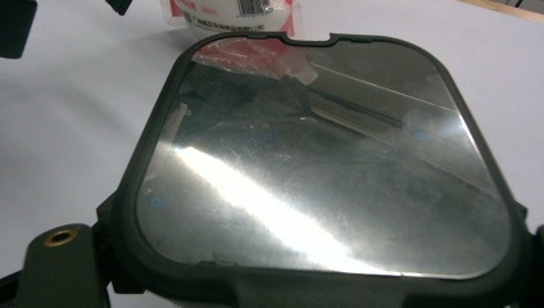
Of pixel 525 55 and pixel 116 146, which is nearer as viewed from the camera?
pixel 116 146

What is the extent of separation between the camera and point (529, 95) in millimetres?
195

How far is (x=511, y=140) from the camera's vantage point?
6.70 inches

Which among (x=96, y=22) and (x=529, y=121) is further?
(x=96, y=22)

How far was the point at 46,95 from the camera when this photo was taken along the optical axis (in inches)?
7.76

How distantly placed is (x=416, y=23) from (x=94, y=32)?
0.971 feet

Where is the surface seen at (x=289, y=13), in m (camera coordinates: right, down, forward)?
(0.013, -0.105, 0.208)

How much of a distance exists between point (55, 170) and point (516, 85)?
1.025ft

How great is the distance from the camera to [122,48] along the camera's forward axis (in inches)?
9.18

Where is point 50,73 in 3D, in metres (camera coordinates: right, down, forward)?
(-0.169, -0.061, 0.212)

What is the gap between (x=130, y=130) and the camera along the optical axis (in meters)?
0.18

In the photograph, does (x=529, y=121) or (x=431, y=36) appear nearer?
(x=529, y=121)

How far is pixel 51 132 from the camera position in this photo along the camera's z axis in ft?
0.58

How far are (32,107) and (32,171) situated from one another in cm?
5.9

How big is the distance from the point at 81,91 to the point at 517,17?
0.39 meters

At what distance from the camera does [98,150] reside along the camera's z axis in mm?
168

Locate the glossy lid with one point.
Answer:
(321, 173)

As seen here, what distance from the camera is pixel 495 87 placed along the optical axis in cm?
20.1
